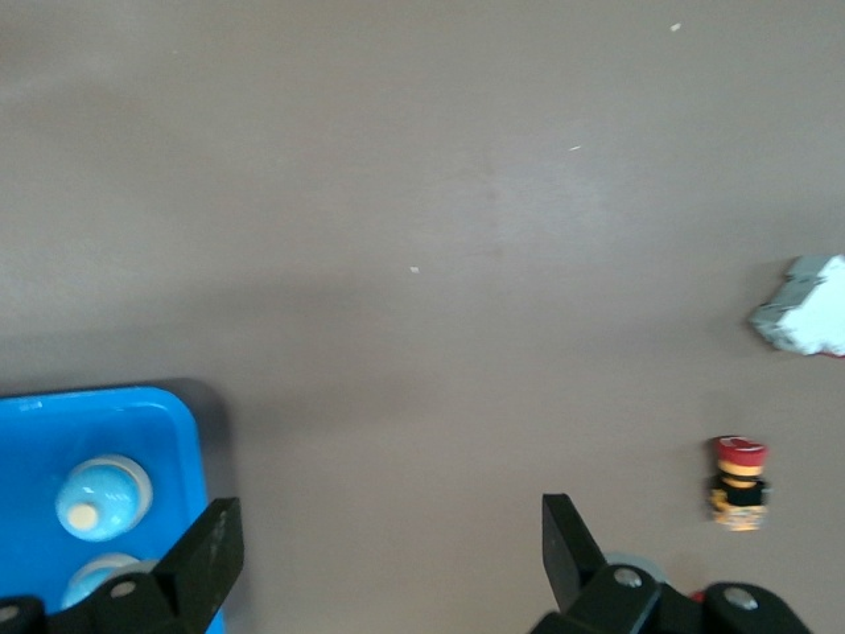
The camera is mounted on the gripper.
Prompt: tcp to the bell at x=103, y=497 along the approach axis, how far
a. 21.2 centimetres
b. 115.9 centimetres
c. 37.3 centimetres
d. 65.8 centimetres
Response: a

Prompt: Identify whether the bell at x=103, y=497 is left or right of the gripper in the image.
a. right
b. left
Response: b

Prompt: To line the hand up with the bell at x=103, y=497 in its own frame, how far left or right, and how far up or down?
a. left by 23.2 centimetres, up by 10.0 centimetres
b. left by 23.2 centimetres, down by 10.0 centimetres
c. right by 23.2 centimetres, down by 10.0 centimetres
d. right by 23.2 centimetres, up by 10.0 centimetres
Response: b

